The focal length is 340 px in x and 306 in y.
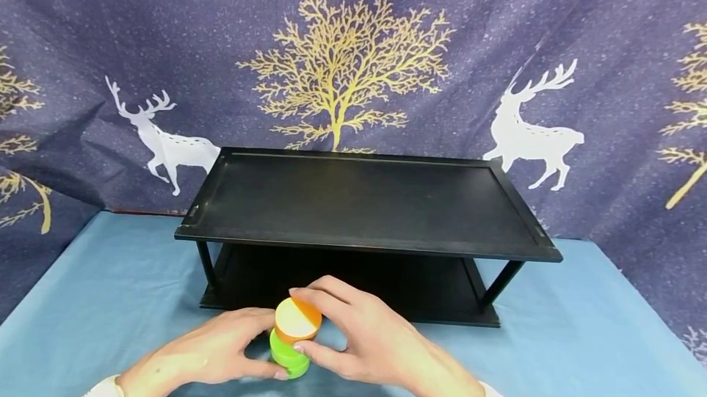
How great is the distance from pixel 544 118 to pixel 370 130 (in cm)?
27.3

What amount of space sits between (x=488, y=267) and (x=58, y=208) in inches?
28.44

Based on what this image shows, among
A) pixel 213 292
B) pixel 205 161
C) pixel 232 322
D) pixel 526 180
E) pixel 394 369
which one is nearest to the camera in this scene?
pixel 394 369

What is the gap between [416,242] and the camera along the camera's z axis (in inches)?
17.06

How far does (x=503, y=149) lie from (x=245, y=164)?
43.3 cm

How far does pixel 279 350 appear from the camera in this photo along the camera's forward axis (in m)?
0.418

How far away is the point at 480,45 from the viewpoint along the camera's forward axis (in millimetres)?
457

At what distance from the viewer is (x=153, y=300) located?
0.512 meters

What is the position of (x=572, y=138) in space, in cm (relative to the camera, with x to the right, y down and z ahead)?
(35.1, -10.9, 60.2)

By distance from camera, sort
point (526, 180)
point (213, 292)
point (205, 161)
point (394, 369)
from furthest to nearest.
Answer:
point (526, 180) → point (205, 161) → point (213, 292) → point (394, 369)

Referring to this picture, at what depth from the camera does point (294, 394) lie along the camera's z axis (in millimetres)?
438

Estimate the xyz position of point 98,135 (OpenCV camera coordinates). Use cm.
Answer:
(-42.9, -11.9, 53.4)

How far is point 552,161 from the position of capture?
632 millimetres

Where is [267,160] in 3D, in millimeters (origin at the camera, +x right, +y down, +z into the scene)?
(-142, -70, 552)

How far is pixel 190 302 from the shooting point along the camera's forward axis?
0.519 meters

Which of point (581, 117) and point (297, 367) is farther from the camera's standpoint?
point (581, 117)

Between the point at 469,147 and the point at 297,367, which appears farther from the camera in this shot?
the point at 469,147

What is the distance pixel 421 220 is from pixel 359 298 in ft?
0.525

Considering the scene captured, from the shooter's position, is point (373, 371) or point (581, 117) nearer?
point (373, 371)

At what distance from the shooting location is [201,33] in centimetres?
40.1

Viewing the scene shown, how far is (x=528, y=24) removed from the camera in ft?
1.451

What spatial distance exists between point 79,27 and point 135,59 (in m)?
0.092

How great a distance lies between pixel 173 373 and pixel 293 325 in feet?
0.444
